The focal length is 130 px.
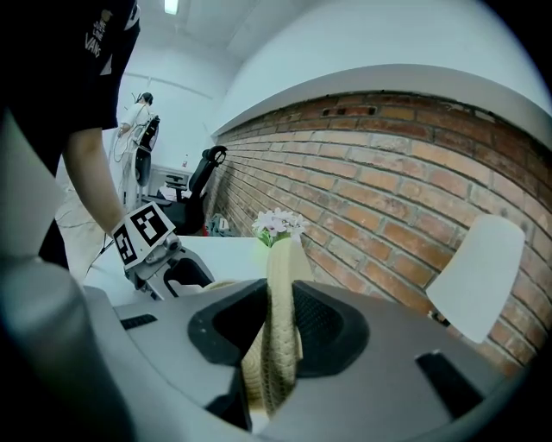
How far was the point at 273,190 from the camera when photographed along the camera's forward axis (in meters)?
0.647

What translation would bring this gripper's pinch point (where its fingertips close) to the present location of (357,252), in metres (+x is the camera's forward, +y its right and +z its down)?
(0.225, 0.233, 0.044)

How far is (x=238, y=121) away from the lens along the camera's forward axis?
3.326 feet

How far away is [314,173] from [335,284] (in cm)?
39.5

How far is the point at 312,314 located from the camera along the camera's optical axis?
0.259ft

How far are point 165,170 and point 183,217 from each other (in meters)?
1.135

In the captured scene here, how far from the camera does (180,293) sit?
0.170m

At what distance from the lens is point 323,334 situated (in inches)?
2.53

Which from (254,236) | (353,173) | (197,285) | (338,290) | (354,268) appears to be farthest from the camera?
(254,236)

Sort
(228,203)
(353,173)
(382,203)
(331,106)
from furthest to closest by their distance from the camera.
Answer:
(228,203), (331,106), (353,173), (382,203)

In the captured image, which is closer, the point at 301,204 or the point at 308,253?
the point at 308,253

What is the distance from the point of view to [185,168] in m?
1.738

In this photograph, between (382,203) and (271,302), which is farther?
(382,203)

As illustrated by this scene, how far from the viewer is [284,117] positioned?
65.0cm

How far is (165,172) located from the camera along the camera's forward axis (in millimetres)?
1525

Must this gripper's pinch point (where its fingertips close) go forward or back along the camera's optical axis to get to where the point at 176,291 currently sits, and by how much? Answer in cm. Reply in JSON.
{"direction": "forward", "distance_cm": 5.6}

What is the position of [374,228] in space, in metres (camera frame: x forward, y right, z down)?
(0.303, 0.260, 0.027)

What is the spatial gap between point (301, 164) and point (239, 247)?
426mm

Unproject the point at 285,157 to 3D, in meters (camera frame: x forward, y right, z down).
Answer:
(0.606, 0.038, -0.300)

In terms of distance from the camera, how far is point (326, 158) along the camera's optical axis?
0.435m

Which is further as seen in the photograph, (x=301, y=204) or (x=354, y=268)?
(x=301, y=204)

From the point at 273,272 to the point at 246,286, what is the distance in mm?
26

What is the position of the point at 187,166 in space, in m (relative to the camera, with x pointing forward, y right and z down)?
(1.745, -1.440, -0.831)

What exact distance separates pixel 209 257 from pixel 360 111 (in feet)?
2.357

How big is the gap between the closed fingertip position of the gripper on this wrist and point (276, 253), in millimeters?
25

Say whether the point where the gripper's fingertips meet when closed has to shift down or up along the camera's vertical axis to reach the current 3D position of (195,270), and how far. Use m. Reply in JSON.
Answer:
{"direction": "down", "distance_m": 0.051}

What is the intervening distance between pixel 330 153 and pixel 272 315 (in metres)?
0.496
